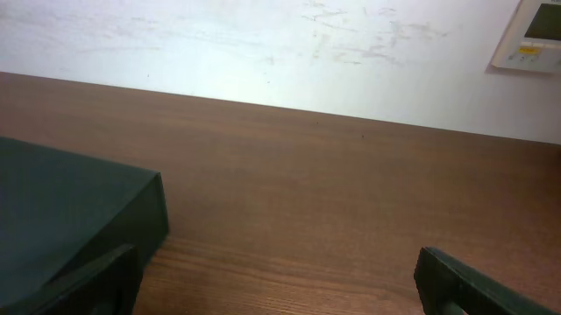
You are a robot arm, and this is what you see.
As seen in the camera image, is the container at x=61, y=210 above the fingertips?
Yes.
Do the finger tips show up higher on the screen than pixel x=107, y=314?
Yes.
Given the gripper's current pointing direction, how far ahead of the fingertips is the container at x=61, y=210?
About 0.11 metres.
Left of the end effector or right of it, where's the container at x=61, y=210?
Left.
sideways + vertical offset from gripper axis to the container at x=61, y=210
Left 0.17 metres and down 0.06 metres.
